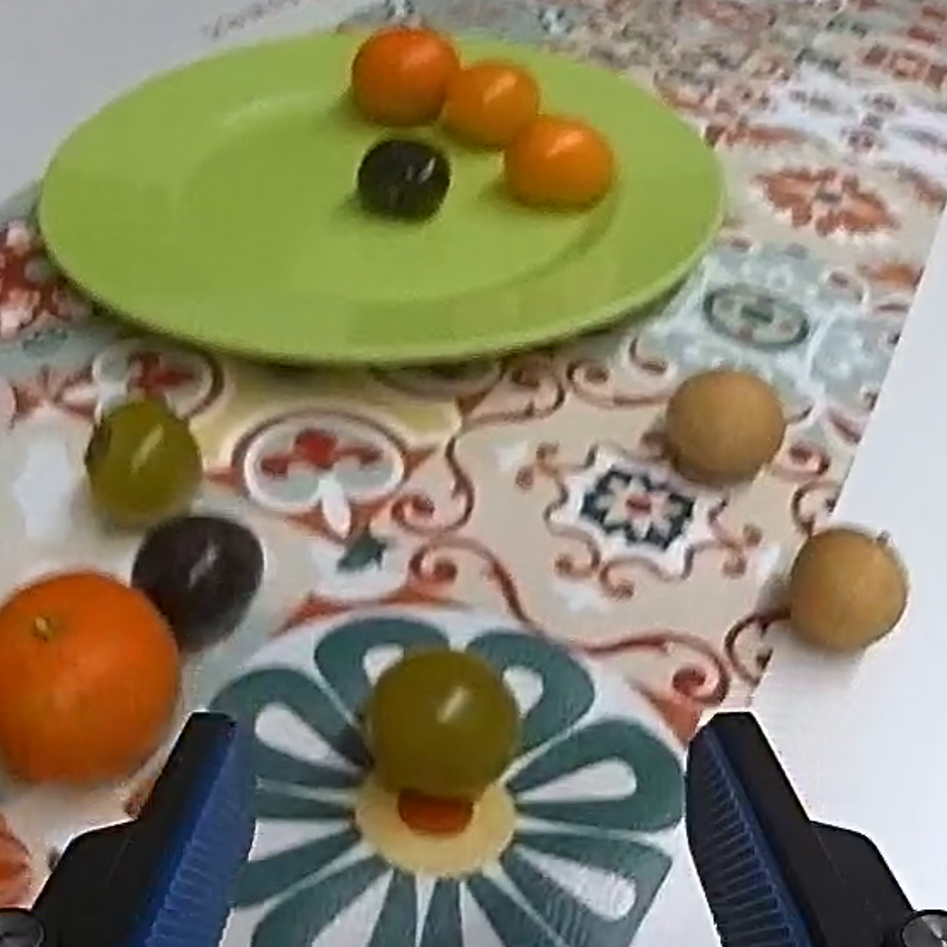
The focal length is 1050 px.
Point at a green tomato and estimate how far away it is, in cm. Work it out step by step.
Pixel: (440, 721)
Endpoints: (365, 709), (518, 736)
Span in the image = √((518 - 365)² + (736 - 709)²) = 155 px
Actual span ≈ 2.7 cm
Distance = focal length × actual span / span in the image = 1050 × 2.7 / 155 = 18.3 cm
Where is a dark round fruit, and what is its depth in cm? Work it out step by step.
Pixel: (195, 568)
Endpoints: (164, 521), (239, 618)
Span in the image = √((239 - 164)² + (618 - 521)²) = 123 px
Actual span ≈ 2.5 cm
Distance = focal length × actual span / span in the image = 1050 × 2.5 / 123 = 21.3 cm
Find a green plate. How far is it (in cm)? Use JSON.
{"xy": [203, 205], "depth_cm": 33.0}
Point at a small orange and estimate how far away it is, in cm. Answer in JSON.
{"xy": [72, 675], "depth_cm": 16.9}
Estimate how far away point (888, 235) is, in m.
0.34
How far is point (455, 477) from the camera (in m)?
0.25
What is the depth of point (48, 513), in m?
0.24
